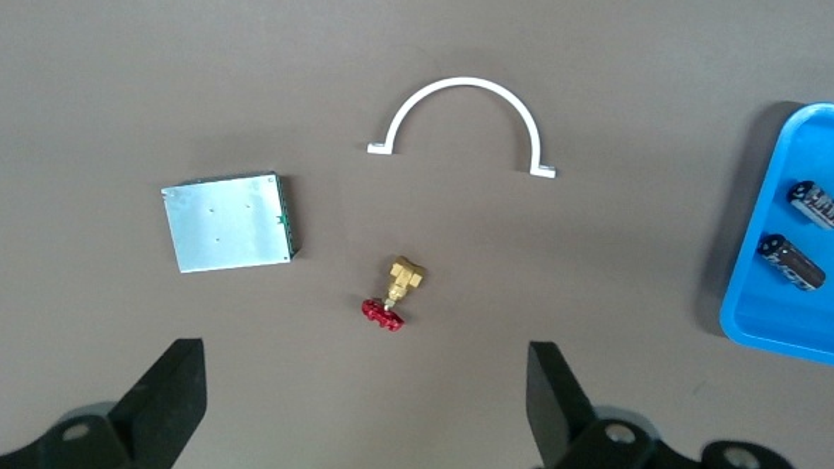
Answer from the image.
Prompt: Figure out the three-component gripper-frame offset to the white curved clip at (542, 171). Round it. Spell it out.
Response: six inches to the right, one inch up, sixteen inches forward

